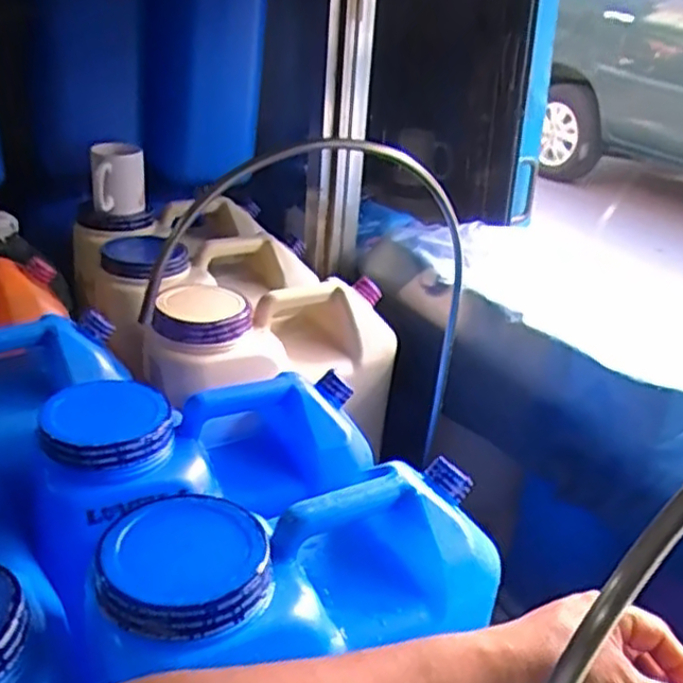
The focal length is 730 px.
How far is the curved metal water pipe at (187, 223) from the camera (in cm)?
69.4
